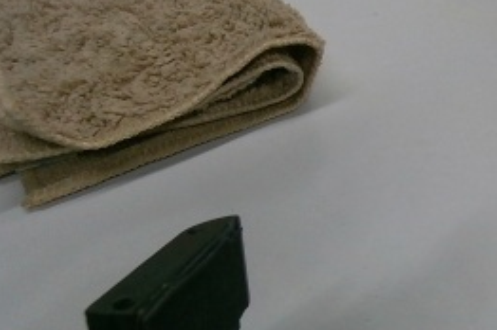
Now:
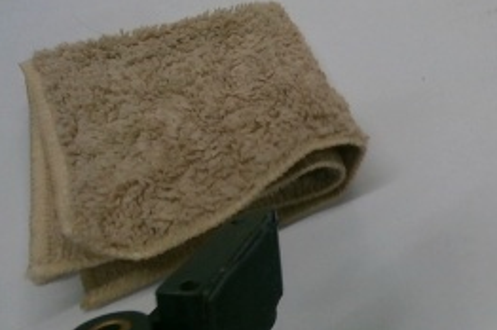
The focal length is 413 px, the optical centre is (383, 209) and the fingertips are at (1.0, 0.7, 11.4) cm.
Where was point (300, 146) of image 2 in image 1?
[258, 44]
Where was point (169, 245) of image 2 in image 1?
[121, 136]
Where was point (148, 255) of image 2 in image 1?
[99, 145]
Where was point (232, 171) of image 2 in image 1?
[187, 74]
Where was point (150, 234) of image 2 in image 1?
[101, 126]
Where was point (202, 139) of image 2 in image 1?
[153, 47]
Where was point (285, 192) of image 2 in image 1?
[243, 97]
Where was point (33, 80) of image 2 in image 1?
out of view
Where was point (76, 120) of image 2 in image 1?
[12, 28]
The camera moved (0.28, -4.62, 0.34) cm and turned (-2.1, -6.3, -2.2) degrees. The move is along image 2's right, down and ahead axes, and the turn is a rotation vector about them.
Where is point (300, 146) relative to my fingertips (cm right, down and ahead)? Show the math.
Same point in image 1: (258, 44)
Lens distortion: small
With the camera's turn undone = (258, 44) rotated by (2.1, 6.3, 2.2) degrees = (311, 27)
Shift in y = 27 - 146 = -119 px
Pixels from centre = 27 - 209 = -182 px
Depth = (focal length × move down - pixels from centre × move ahead) / shift = (413 × (-4.62) - (-182) × 0.34) / (-119) = (-1908.06 - (-61.88)) / (-119) = -1846.18 / (-119) = 15.5 cm
Right of the camera = (x - centre x) × depth / focal length = (300 - 383) × 15.5 / 413 = -3.1 cm
Down from the camera = (y - centre y) × depth / focal length = (146 - 209) × 15.5 / 413 = -2.4 cm
Offset = (right, down, depth) - fingertips = (-3.1, -2.4, 15.5) - (1.0, 0.7, 11.4) = (-4.1, -3.1, 4.1) cm
Would the fingertips close on that exact spot? no
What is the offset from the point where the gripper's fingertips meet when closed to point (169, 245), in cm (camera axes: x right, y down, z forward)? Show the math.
Same point in image 1: (121, 136)
Lens distortion: small
With the camera's turn undone = (121, 136) rotated by (2.1, 6.3, 2.2) degrees = (182, 116)
Shift in y = 116 - 245 = -129 px
Pixels from centre = 116 - 209 = -93 px
Depth = (focal length × move down - pixels from centre × move ahead) / shift = (413 × (-4.62) - (-93) × 0.34) / (-129) = (-1908.06 - (-31.62)) / (-129) = -1876.44 / (-129) = 14.5 cm
Right of the camera = (x - centre x) × depth / focal length = (169 - 383) × 14.5 / 413 = -7.5 cm
Down from the camera = (y - centre y) × depth / focal length = (245 - 209) × 14.5 / 413 = 1.3 cm
Offset = (right, down, depth) - fingertips = (-7.5, 1.3, 14.5) - (1.0, 0.7, 11.4) = (-8.5, 0.6, 3.1) cm
Would the fingertips close on that exact spot? no
